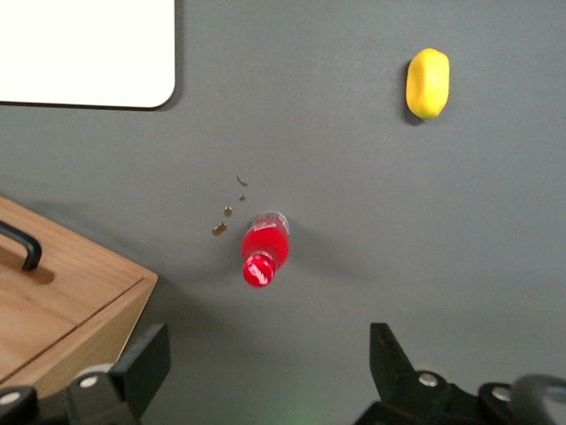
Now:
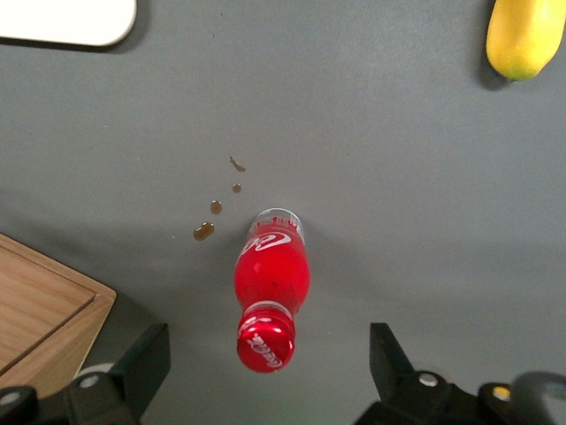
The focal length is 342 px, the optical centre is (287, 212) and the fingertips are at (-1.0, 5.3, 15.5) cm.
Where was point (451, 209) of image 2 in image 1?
[396, 209]
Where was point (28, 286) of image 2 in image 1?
[102, 266]
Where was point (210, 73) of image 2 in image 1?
[222, 122]
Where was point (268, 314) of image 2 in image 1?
[259, 256]
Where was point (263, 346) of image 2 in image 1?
[257, 271]
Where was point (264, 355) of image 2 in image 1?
[257, 276]
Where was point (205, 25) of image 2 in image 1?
[219, 91]
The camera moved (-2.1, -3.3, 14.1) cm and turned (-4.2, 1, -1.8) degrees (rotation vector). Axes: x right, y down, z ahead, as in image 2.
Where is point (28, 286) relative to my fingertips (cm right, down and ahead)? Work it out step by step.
Same point in image 1: (102, 266)
Lens distortion: small
With the camera's turn undone = (102, 266) rotated by (4.2, -1, 1.8) degrees = (95, 235)
Disparity in x = 95 - 28 = 67 px
Pixels from centre = 95 - 287 = -192 px
Depth = (focal length * move right - pixels from centre * move ahead) / disparity = (342 * (-2.1) - (-192) * 14.1) / 67 = (-718.2 - (-2707.2)) / 67 = 1989 / 67 = 29.7 cm
Right of the camera: about -22.8 cm
Down from the camera: about 6.5 cm
Offset = (right, down, depth) - fingertips = (-22.8, 6.5, 29.7) - (-1.0, 5.3, 15.5) = (-21.8, 1.2, 14.2) cm
Between the fingers? no
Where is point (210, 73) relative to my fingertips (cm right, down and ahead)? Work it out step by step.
Same point in image 1: (222, 122)
Lens distortion: small
With the camera's turn undone = (222, 122) rotated by (4.2, -1, 1.8) degrees = (218, 92)
Disparity in y = 92 - 73 = 19 px
Pixels from centre = 92 - 212 = -120 px
Depth = (focal length * move down - pixels from centre * move ahead) / disparity = (342 * (-3.3) - (-120) * 14.1) / 19 = (-1128.6 - (-1692)) / 19 = 563.4 / 19 = 29.7 cm
Right of the camera = (x - centre x) * depth / focal length = (210 - 287) * 29.7 / 342 = -6.7 cm
Down from the camera = (y - centre y) * depth / focal length = (73 - 212) * 29.7 / 342 = -12.1 cm
Offset = (right, down, depth) - fingertips = (-6.7, -12.1, 29.7) - (-1.0, 5.3, 15.5) = (-5.7, -17.4, 14.2) cm
Between the fingers? no
